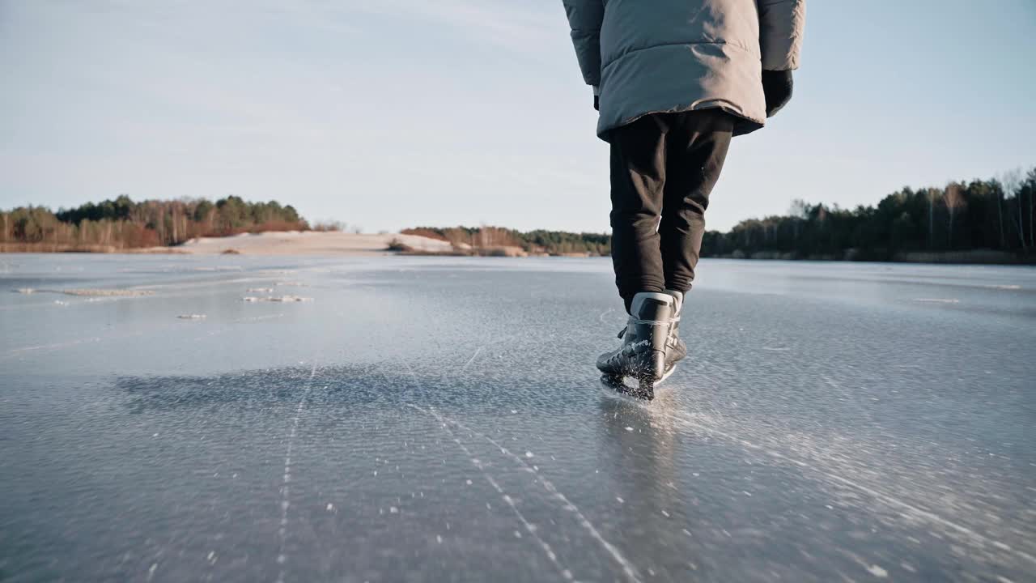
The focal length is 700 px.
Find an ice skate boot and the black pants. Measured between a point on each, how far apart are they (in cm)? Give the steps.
Ice skate boot: at (641, 344), depth ≈ 172.5 cm
Black pants: at (665, 194), depth ≈ 190.8 cm
Offset across the image ≈ 41.0 cm
Depth offset = 190.8 − 172.5 = 18.3 cm
Straight-line distance = √(offset across the image² + depth offset²) = √(41.0² + 18.3²) = 44.9 cm
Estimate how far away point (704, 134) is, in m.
1.81
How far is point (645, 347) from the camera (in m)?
1.72
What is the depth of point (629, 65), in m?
1.76
